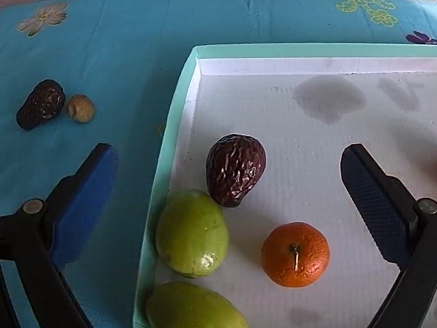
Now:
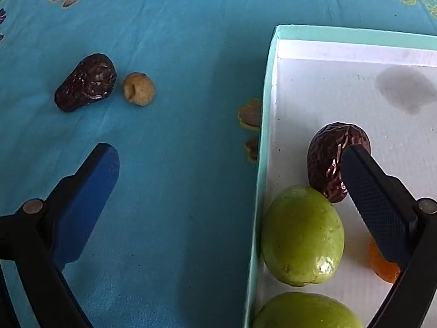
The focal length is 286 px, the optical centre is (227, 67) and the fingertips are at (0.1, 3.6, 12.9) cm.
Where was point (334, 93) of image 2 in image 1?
[249, 105]
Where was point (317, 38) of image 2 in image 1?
[236, 55]
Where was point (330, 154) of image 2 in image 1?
[218, 163]
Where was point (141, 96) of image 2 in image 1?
[81, 115]
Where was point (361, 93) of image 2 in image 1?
[277, 104]
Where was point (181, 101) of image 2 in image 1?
[114, 118]
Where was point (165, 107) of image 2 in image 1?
[102, 123]
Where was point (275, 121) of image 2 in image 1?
[190, 133]
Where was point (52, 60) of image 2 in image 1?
[16, 85]
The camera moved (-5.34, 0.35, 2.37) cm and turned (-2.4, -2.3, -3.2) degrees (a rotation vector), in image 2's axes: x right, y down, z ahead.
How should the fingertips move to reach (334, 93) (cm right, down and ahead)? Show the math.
In image 1: (249, 105)
Lens distortion: too large to triangulate
Estimated depth ≈ 19.7 cm
Right of the camera ≈ 7.8 cm
Down from the camera ≈ 1.9 cm
From the fingertips = (right, down, depth) - fingertips = (7.8, 1.9, 19.7) - (0.1, 3.6, 12.9) = (7.7, -1.7, 6.8) cm
Between the fingers? no
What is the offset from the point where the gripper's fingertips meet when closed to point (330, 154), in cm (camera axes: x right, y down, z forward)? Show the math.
In image 1: (218, 163)
Lens distortion: too large to triangulate
Estimated depth ≈ 13.5 cm
Right of the camera ≈ 5.2 cm
Down from the camera ≈ 4.5 cm
From the fingertips = (right, down, depth) - fingertips = (5.2, 4.5, 13.5) - (0.1, 3.6, 12.9) = (5.1, 0.9, 0.6) cm
Between the fingers? no
